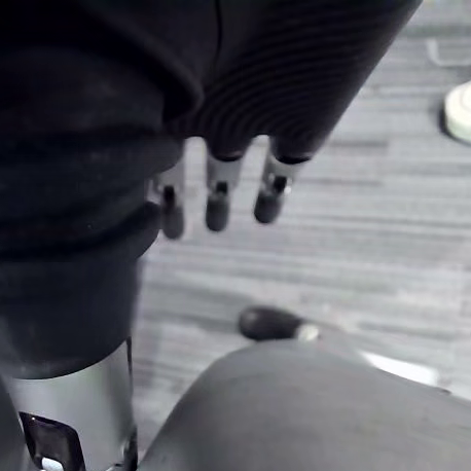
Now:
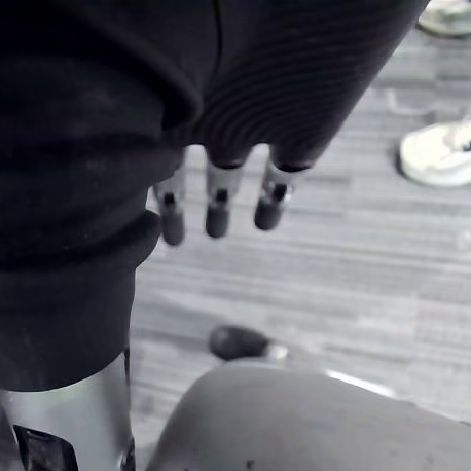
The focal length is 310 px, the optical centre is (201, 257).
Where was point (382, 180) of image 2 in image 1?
[423, 142]
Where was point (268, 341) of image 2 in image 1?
[300, 321]
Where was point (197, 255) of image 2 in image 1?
[222, 234]
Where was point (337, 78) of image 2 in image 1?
on the gripper
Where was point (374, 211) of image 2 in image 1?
[416, 177]
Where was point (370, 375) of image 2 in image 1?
[412, 353]
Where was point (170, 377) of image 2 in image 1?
[199, 359]
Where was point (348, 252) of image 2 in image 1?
[386, 223]
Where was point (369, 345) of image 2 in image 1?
[410, 321]
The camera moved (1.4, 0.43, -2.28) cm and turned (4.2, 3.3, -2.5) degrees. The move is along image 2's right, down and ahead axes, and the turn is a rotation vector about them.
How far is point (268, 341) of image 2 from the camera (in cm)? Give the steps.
In image 1: (300, 321)
Lens distortion: small
Corrected for the turn = (300, 321) rotated by (-4.2, -3.3, 2.5) degrees = (279, 348)
Disparity in x = 279 - 268 = 11 px
Pixels from centre = 279 - 201 = 78 px
Depth = (focal length · move right - pixels from centre · move ahead) / disparity = (310 · 1.4 - 78 · (-2.28)) / 11 = (434 - (-177.84)) / 11 = 611.84 / 11 = 55.6 cm
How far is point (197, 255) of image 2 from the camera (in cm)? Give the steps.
In image 1: (222, 234)
Lens distortion: small
Corrected for the turn = (222, 234) rotated by (-4.2, -3.3, 2.5) degrees = (205, 257)
Disparity in x = 205 - 197 = 8 px, too small to triangulate
Depth ≈ 60.0 cm
